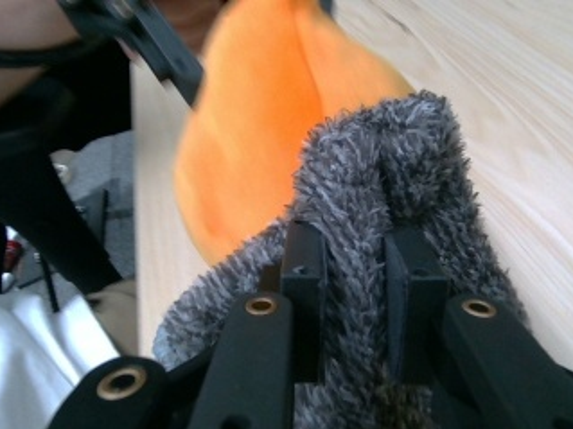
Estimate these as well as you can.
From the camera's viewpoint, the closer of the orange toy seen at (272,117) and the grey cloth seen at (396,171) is the grey cloth.
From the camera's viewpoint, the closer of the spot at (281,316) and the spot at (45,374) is the spot at (281,316).
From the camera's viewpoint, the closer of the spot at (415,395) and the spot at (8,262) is the spot at (415,395).
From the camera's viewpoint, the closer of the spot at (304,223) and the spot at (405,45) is the spot at (304,223).
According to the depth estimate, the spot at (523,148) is 22.5cm from the camera.
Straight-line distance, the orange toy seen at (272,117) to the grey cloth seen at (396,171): 6.5cm.
